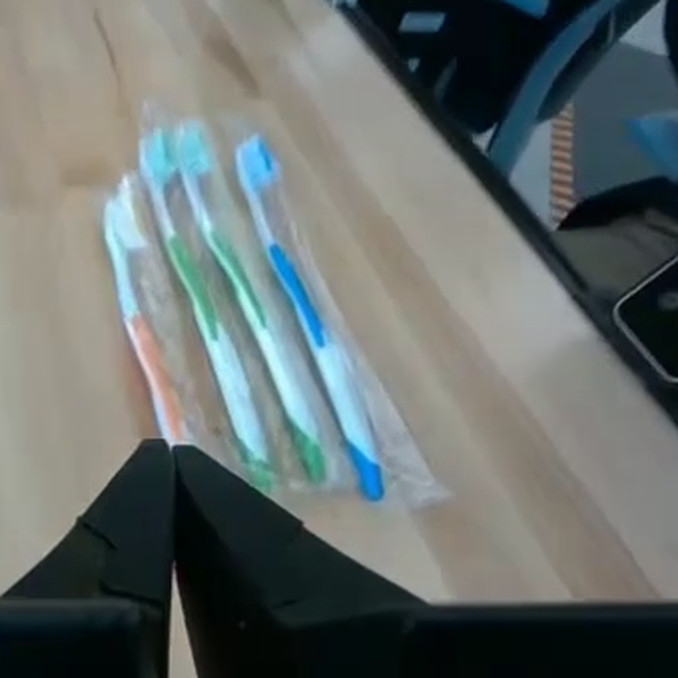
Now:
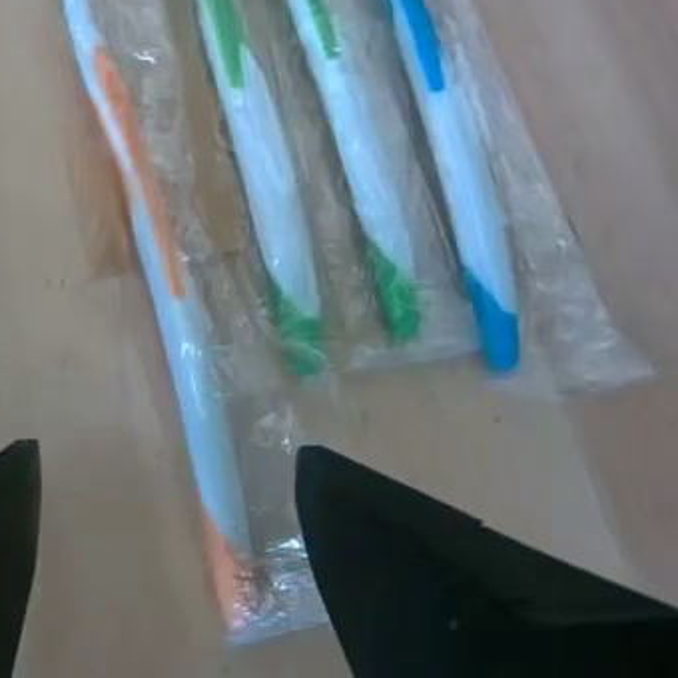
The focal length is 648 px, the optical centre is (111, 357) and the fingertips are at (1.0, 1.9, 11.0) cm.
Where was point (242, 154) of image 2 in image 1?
[219, 375]
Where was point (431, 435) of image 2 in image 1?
[338, 533]
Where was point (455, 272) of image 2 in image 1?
[342, 443]
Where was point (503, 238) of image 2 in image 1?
[367, 425]
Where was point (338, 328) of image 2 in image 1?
[279, 470]
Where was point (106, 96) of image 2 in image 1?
[140, 341]
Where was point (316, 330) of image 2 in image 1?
[268, 468]
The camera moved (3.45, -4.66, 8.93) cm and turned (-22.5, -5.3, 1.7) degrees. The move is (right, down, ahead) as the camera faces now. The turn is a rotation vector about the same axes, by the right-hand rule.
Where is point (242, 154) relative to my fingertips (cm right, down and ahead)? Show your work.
Same point in image 1: (219, 375)
Lens distortion: small
Without the rotation = (219, 375) rotated by (22.5, 5.3, -1.7) degrees = (289, 102)
Shift in y = 102 − 154 = -52 px
Pixels from centre = 102 − 357 = -255 px
Depth = (focal length × move down − pixels from centre × move ahead) / shift = (648 × (-4.66) − (-255) × 8.93) / (-52) = (-3019.68 − (-2277.15)) / (-52) = -742.53 / (-52) = 14.3 cm
Right of the camera = (x − centre x) × depth / focal length = (242 − 111) × 14.3 / 648 = 2.9 cm
Down from the camera = (y − centre y) × depth / focal length = (154 − 357) × 14.3 / 648 = -4.5 cm
From the fingertips = (right, down, depth) − fingertips = (2.9, -4.5, 14.3) − (1.0, 1.9, 11.0) = (1.9, -6.4, 3.3) cm
Between the fingers? no
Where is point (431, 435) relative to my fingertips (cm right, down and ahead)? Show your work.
Same point in image 1: (338, 533)
Lens distortion: small
Without the rotation = (338, 533) rotated by (22.5, 5.3, -1.7) degrees = (403, 268)
Shift in y = 268 − 435 = -167 px
Pixels from centre = 268 − 357 = -89 px
Depth = (focal length × move down − pixels from centre × move ahead) / shift = (648 × (-4.66) − (-89) × 8.93) / (-167) = (-3019.68 − (-794.77)) / (-167) = -2224.91 / (-167) = 13.3 cm
Right of the camera = (x − centre x) × depth / focal length = (431 − 111) × 13.3 / 648 = 6.6 cm
Down from the camera = (y − centre y) × depth / focal length = (435 − 357) × 13.3 / 648 = 1.6 cm
From the fingertips = (right, down, depth) − fingertips = (6.6, 1.6, 13.3) − (1.0, 1.9, 11.0) = (5.6, -0.3, 2.3) cm
Between the fingers? no
